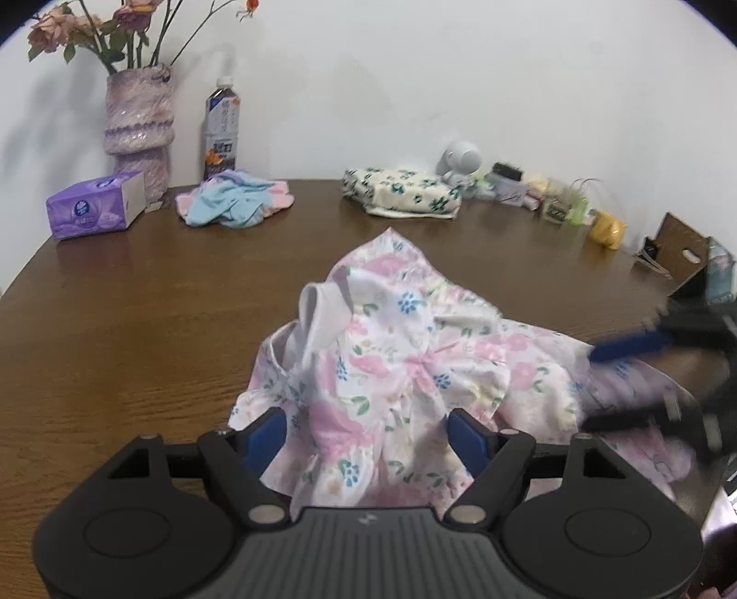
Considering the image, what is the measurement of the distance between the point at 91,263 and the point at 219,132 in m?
0.33

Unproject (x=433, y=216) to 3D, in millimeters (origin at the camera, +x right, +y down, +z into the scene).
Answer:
(111, -197, 551)

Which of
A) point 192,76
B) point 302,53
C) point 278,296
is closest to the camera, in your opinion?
point 278,296

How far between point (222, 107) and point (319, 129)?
0.22 m

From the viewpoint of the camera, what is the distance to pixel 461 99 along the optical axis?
2.144 feet

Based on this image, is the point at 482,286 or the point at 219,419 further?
the point at 482,286

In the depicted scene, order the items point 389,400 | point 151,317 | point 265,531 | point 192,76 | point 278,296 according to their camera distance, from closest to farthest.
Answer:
point 265,531
point 389,400
point 151,317
point 278,296
point 192,76

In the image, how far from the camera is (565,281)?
0.45m

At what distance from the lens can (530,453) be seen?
84mm

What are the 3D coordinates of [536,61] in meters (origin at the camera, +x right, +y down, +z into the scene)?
(0.453, -0.731, 0.616)

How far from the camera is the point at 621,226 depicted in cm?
66.9

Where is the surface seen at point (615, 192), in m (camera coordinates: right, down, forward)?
(0.972, -0.554, 1.002)

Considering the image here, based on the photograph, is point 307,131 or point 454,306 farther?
point 307,131

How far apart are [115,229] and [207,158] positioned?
23.4 centimetres

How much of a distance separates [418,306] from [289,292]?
0.556 feet

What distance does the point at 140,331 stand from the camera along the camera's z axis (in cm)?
23.4

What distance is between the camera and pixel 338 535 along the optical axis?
0.05 metres

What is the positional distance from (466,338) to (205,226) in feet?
1.24

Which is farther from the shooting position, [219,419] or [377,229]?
[377,229]

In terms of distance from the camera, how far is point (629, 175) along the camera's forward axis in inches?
38.31

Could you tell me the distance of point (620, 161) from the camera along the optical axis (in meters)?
0.91

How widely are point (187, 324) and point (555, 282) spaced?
0.46 meters

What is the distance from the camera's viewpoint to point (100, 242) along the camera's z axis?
34.1 centimetres
